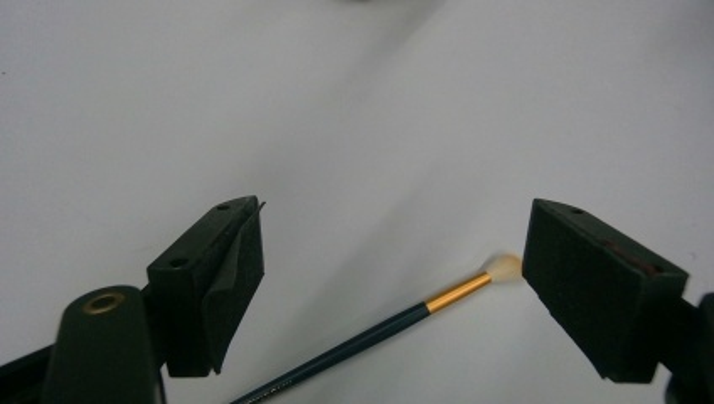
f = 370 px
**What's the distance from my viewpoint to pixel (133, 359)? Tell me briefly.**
Close to 5 cm.

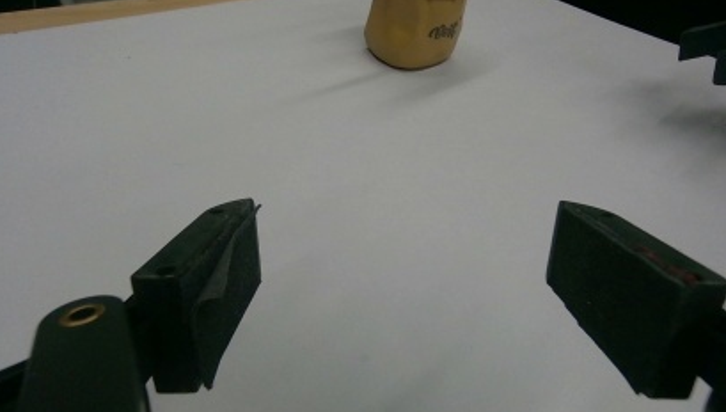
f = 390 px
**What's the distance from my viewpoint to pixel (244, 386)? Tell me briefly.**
Close to 14 cm.

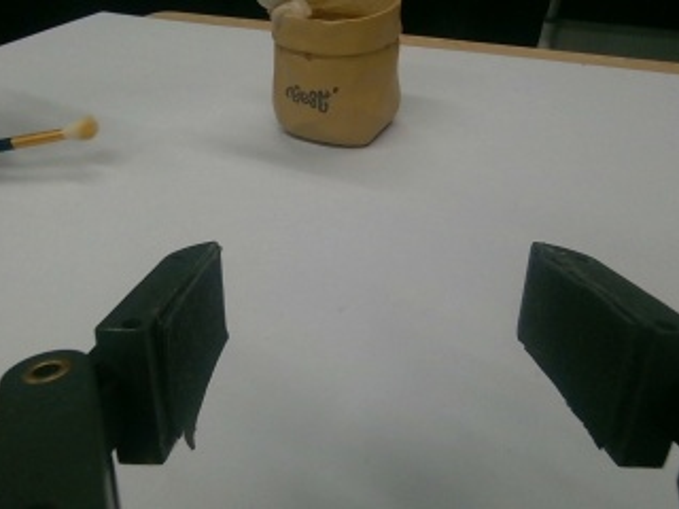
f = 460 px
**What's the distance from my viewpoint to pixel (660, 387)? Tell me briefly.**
Close to 7 cm.

